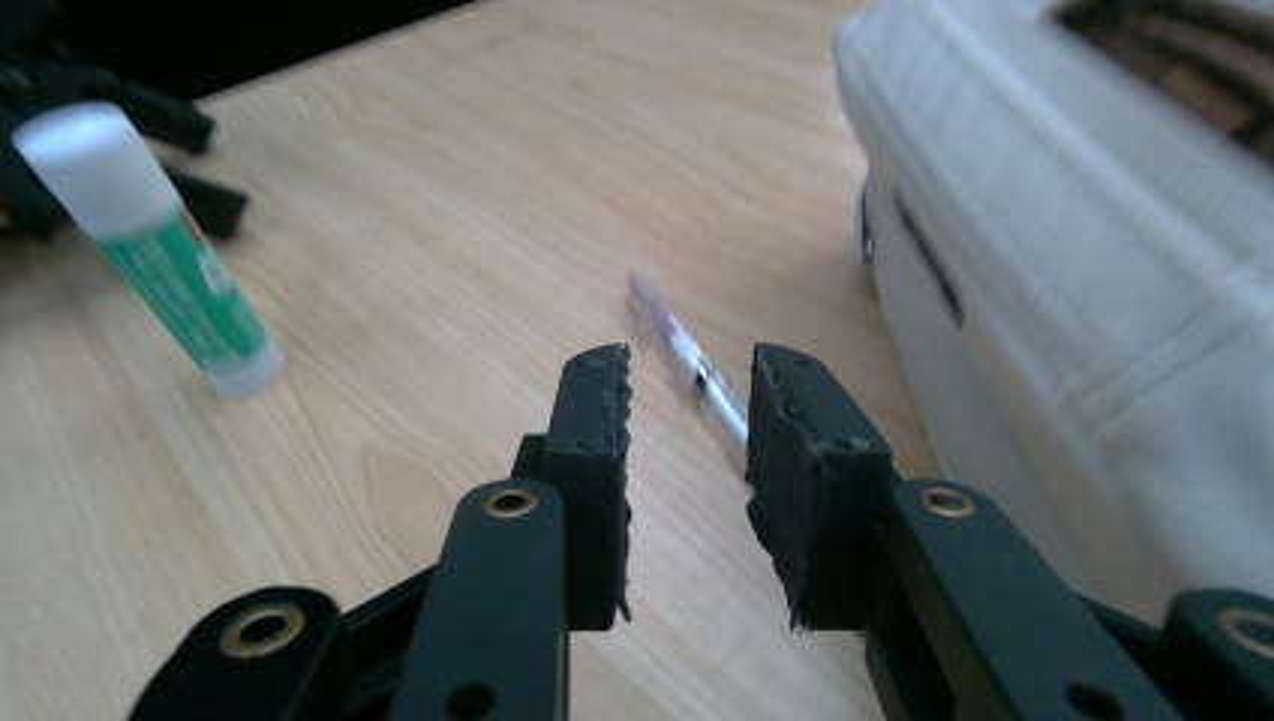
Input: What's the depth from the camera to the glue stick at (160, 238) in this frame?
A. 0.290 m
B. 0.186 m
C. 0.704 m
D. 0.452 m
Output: B
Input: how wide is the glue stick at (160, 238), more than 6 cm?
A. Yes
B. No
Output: B
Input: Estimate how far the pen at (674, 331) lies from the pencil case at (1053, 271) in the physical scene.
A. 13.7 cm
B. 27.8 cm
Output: A
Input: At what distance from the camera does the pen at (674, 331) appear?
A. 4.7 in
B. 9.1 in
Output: B
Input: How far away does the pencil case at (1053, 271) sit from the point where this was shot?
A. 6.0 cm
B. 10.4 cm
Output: B
